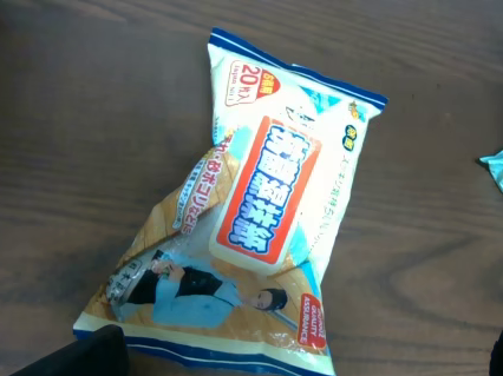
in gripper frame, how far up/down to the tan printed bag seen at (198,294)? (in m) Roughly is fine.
Shift 0.06 metres down.
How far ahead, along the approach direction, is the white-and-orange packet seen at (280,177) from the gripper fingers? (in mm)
148 millimetres forward.
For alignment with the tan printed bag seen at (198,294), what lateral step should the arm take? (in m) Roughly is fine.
Maybe 0.06 metres to the left.
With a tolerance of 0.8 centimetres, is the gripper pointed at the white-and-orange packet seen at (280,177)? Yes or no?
No.
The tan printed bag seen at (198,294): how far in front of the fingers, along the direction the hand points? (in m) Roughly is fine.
Approximately 0.09 metres.
